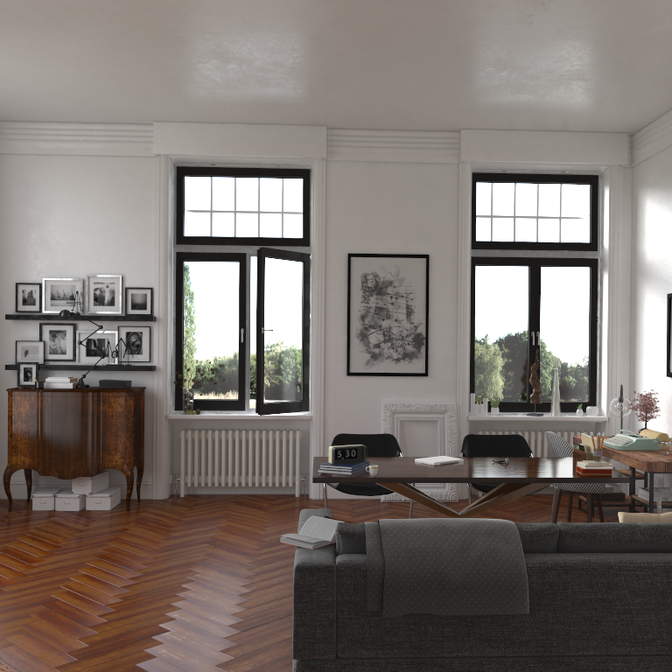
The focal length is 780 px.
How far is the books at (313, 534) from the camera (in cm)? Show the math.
Endpoints: (285, 534), (334, 542)
Real size ~ 25.6 cm
Size in pixels = sqrt((334 - 285)**2 + (542 - 534)**2) = 50 px
Distance from the camera = focal length * real size / size in pixels = 780 * 25.6 / 50 = 399.4 cm
